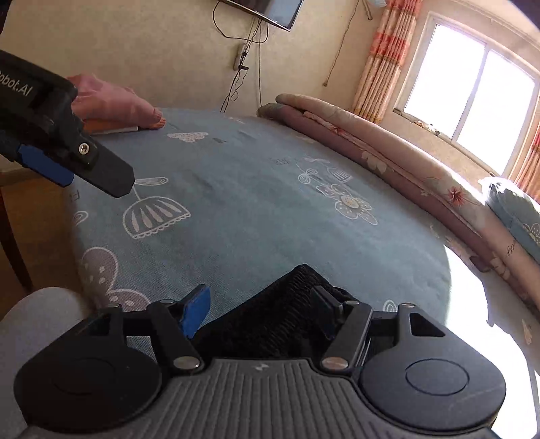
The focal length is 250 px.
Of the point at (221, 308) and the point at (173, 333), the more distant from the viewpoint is the point at (221, 308).
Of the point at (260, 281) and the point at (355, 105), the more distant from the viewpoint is the point at (355, 105).
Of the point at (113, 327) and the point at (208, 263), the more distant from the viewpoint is the point at (208, 263).
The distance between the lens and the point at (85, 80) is 16.8 inches.
